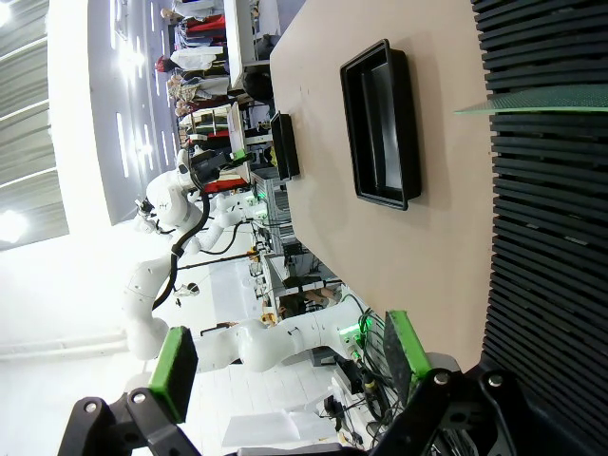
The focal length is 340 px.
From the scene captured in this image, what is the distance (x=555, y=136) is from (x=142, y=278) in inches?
38.62

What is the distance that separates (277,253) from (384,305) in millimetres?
2289

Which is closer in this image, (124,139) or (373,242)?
(373,242)

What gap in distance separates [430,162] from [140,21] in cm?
767.6

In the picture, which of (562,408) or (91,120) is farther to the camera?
(91,120)

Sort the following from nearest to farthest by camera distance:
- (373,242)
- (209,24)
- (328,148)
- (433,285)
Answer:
1. (433,285)
2. (373,242)
3. (328,148)
4. (209,24)

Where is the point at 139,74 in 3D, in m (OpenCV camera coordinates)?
(-3.205, -3.116, 5.595)

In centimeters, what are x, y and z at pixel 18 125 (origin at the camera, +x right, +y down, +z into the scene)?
(-380.5, -146.4, 324.6)

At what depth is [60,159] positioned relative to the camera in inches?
139.67

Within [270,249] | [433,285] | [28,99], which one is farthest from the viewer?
[28,99]

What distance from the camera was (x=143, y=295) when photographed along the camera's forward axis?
2.965 feet

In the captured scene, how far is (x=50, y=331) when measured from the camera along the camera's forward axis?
3838 mm

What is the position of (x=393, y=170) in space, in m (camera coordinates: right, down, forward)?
(0.113, -0.084, 0.426)

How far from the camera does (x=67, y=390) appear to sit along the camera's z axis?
331.5 cm

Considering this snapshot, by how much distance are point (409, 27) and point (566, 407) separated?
0.386 metres

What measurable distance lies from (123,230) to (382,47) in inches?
172.61

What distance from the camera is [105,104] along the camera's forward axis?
4074 millimetres

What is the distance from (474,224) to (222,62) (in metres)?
4.503

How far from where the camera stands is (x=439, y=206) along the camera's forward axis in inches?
13.74

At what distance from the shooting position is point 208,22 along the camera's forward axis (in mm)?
5103

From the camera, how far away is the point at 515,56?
0.594 feet

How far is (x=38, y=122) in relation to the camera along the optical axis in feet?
10.999
